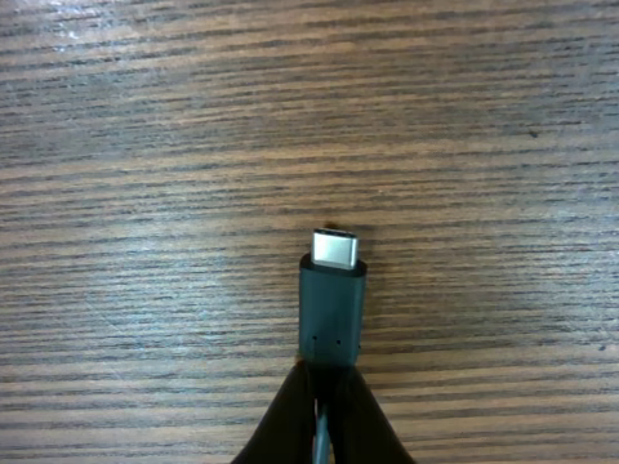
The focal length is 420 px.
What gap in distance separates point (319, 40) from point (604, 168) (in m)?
0.05

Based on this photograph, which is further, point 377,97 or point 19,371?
point 19,371

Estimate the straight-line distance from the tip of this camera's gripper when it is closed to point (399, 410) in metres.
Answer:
0.02

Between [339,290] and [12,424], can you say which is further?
[12,424]

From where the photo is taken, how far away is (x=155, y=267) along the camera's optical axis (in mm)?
82

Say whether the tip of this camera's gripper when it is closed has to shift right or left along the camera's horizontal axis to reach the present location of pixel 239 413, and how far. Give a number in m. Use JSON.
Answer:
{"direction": "left", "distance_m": 0.020}

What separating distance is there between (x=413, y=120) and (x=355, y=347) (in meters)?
0.05

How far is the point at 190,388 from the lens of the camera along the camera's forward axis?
9.8 centimetres

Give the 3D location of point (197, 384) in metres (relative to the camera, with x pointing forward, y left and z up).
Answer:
(0.097, 0.026, -0.035)

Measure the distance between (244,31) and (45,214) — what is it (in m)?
0.05

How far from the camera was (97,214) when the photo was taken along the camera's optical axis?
7.8 centimetres

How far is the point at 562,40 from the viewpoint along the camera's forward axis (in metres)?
0.06

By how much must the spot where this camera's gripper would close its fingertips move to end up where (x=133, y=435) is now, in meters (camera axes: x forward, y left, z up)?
(0.013, 0.048, -0.017)

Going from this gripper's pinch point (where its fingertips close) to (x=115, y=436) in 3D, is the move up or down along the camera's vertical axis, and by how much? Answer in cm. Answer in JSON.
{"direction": "down", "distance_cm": 1.8}

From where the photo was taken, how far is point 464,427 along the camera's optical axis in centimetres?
9.8

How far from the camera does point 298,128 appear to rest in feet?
0.22

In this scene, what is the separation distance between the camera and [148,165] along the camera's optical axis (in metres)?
0.07

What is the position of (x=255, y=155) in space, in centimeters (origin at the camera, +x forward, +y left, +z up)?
(7.0, 0.9, 1.3)

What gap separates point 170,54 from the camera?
6.4 cm

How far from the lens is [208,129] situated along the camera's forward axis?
6.9 cm

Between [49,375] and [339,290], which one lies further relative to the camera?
[49,375]

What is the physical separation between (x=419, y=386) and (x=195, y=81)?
0.251ft

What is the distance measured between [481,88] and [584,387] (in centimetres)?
7.2

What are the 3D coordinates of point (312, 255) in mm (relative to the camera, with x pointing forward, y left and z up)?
(78, -1, -4)
